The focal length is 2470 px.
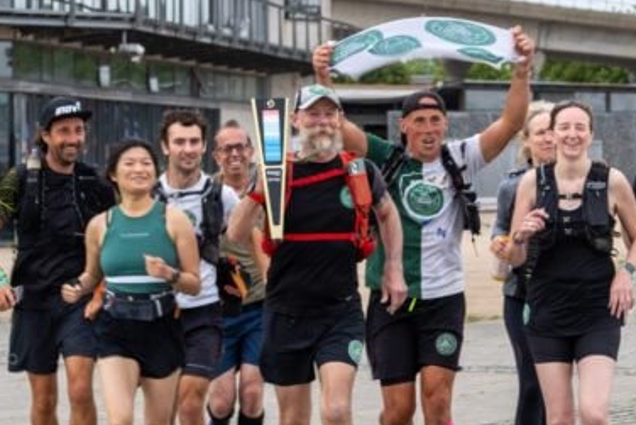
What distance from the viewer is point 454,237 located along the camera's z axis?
10173mm

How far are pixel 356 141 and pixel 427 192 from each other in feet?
1.18

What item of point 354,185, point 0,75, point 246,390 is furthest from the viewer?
point 0,75

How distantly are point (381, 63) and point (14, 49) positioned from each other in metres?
42.1

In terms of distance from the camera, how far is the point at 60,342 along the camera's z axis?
10.9m

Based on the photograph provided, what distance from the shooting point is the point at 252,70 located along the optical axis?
224 feet

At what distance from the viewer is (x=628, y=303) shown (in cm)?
976

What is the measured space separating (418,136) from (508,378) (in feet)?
27.1

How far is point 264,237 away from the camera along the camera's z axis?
31.8ft

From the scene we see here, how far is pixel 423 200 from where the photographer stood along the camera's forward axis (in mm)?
10156

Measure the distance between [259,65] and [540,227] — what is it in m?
57.5

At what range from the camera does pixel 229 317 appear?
1171 cm

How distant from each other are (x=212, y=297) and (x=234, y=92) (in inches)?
2235

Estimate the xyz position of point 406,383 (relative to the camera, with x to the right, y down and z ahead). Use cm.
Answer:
(37, 71, 1019)

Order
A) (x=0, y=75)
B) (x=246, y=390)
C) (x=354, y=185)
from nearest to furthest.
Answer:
(x=354, y=185) < (x=246, y=390) < (x=0, y=75)

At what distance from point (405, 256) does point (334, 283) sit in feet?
1.90

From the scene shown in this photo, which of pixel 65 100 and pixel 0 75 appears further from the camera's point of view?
pixel 0 75

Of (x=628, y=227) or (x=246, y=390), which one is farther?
(x=246, y=390)

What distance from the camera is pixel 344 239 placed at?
961 cm

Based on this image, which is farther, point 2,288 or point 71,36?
point 71,36

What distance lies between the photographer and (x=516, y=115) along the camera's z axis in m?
10.6

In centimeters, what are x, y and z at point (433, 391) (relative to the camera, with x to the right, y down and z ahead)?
(48, 74, 1012)

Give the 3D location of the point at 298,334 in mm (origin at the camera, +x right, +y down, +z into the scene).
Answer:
(-76, 477, 9668)
